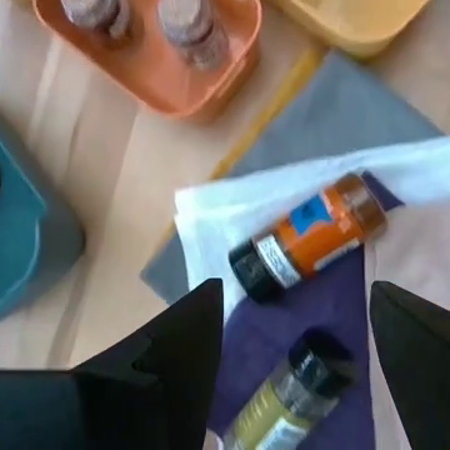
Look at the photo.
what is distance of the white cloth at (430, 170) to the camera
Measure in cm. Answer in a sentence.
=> The white cloth at (430, 170) sits 28.5 centimeters from the camera.
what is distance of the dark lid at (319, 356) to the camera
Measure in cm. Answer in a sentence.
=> The dark lid at (319, 356) sits 25.6 centimeters from the camera.
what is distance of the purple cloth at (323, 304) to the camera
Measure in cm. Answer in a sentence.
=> The purple cloth at (323, 304) sits 28.9 centimeters from the camera.
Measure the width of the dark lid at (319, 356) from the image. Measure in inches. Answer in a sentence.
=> A gripper closing on the dark lid at (319, 356) needs an opening of about 1.6 inches.
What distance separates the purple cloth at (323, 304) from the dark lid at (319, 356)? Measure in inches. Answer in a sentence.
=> The distance of the purple cloth at (323, 304) from the dark lid at (319, 356) is about 1.7 inches.
